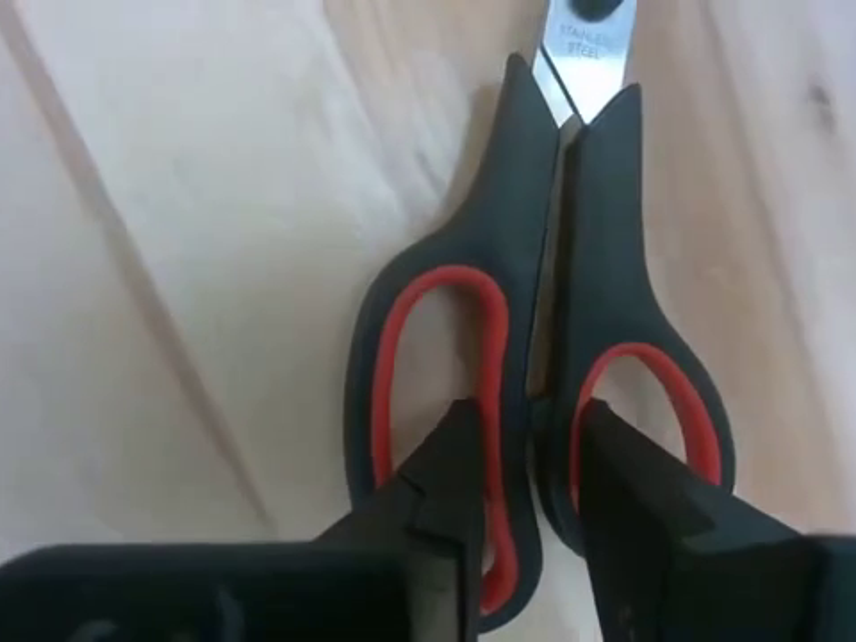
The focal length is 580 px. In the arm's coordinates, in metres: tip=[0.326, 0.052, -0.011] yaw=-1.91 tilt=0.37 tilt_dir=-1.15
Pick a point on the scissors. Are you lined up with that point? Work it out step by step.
Scissors: at (539, 339)
Going straight down, the gripper lands at: (523, 420)
Error right in the image ≈ 0.002 m
Error up in the image ≈ 0.016 m
Image right, in the arm's axes = (cos(yaw), sin(yaw)) = (cos(-1.91), sin(-1.91)) = (-0.333, -0.943)
Image up, in the arm's axes = (-sin(yaw), cos(yaw)) = (0.943, -0.333)
Move = error right × image right + error up × image up = 0.002 × (-0.333, -0.943) + 0.016 × (0.943, -0.333) = (0.014, -0.007) m
Target = tip + move = (0.326, 0.052) + (0.014, -0.007) = (0.340, 0.045) m
Distance to move = √(0.014² + (-0.007)²) = 0.016 m
Lined up (within 0.02 m)? 0.016 < 0.02, so yes
